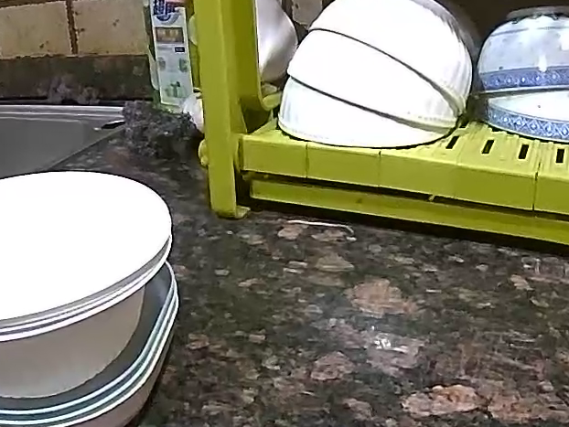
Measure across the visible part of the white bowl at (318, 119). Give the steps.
Physical span: about 9.4 cm
Edge pixels: (281, 104), (422, 144)
Span in the image = sqrt((422 - 281)^2 + (144 - 104)^2) = 147 px
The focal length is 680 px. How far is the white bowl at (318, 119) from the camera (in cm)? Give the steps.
Distance = focal length * physical span / span in the image = 680 * 9.4 / 147 = 43.5 cm
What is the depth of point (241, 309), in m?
0.36
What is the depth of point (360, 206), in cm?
42.6
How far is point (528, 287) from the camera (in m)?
0.36
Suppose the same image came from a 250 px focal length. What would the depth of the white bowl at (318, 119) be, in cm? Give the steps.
Distance = focal length * physical span / span in the image = 250 * 9.4 / 147 = 16.0 cm
